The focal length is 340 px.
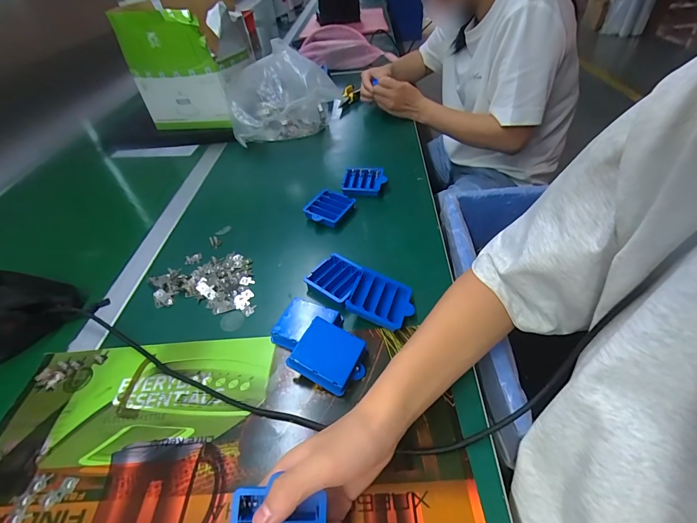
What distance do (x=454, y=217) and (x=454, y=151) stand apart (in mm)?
462

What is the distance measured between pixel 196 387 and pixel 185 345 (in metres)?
0.06

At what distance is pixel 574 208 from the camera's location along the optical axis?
27.4 cm

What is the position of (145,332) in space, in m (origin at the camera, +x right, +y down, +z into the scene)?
(-0.255, 0.090, 0.431)

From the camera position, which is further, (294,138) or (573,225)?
(294,138)

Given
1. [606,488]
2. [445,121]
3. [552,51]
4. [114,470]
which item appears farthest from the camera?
[445,121]

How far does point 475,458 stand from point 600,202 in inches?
9.40

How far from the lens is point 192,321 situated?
0.45 metres

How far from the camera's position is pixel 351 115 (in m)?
0.88

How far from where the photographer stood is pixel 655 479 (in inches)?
9.85

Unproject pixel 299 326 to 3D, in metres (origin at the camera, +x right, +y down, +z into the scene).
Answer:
(-0.059, 0.078, 0.410)

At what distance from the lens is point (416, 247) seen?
521 millimetres

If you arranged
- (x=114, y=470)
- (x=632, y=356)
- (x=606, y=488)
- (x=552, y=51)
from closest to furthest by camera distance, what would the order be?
(x=632, y=356)
(x=606, y=488)
(x=114, y=470)
(x=552, y=51)

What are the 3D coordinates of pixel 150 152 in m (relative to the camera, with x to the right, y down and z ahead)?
(-0.468, -0.258, 0.810)

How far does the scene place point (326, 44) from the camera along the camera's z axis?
1.12 meters

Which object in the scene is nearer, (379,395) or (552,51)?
(379,395)

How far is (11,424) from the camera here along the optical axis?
363mm

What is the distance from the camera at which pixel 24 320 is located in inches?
16.73

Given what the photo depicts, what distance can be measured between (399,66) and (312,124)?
356mm

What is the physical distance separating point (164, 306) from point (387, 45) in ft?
4.16

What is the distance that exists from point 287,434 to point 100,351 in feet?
0.87

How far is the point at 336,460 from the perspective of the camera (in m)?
0.24

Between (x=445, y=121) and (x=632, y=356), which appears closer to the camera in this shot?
(x=632, y=356)
